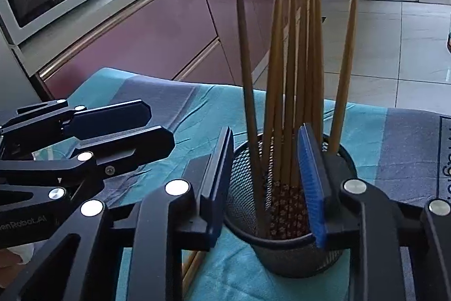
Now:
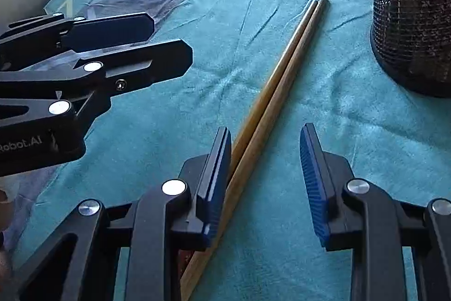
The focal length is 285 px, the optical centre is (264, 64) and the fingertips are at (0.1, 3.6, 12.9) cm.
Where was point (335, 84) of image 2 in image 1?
[225, 265]
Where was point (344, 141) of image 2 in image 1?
[227, 299]
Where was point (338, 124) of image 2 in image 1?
[225, 290]
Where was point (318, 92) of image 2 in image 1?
[216, 269]
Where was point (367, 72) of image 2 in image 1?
[246, 259]
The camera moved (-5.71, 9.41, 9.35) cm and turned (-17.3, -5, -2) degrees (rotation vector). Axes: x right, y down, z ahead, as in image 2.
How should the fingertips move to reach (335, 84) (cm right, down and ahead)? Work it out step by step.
Match in image 1: (225, 265)
Lens distortion: too large to triangulate
Depth by eye ≈ 15.0 cm
Right of the camera = (x - centre x) · depth / focal length = (335 - 264) · 15.0 / 285 = 3.7 cm
Down from the camera = (y - centre y) · depth / focal length = (84 - 64) · 15.0 / 285 = 1.1 cm
Offset = (right, down, depth) - fingertips = (3.7, 1.1, 15.0) - (0.1, 3.6, 12.9) = (3.6, -2.5, 2.1) cm
Between the fingers? no
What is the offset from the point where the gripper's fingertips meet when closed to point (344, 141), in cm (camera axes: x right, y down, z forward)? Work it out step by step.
Match in image 1: (227, 299)
Lens distortion: too large to triangulate
Depth by eye ≈ 12.9 cm
Right of the camera ≈ 3.8 cm
Down from the camera ≈ 3.6 cm
Offset = (right, down, depth) - fingertips = (3.8, 3.6, 12.9) - (0.1, 3.6, 12.9) = (3.7, 0.0, 0.0) cm
Between the fingers? maybe
